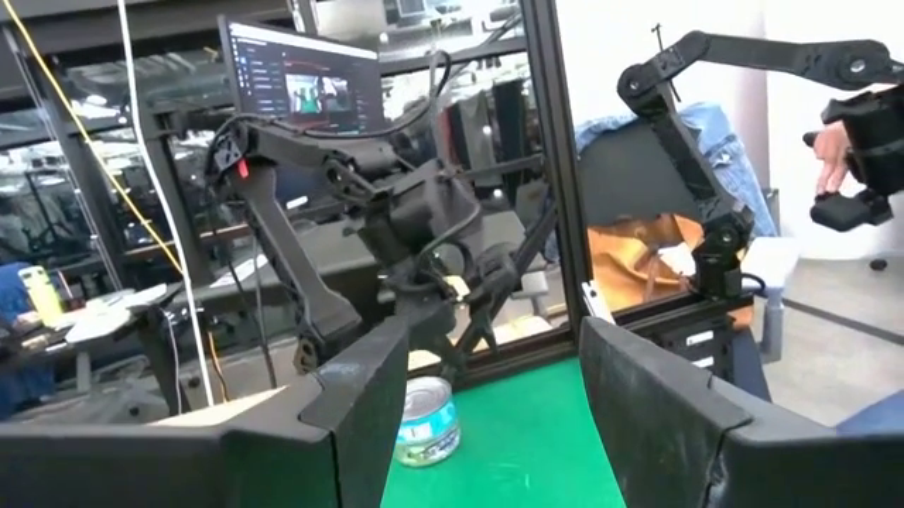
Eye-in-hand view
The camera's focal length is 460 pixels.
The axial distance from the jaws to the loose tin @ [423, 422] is 304 millimetres.
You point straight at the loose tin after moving 47 millimetres to the left and 277 millimetres down.
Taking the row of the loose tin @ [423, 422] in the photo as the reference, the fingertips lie above it.
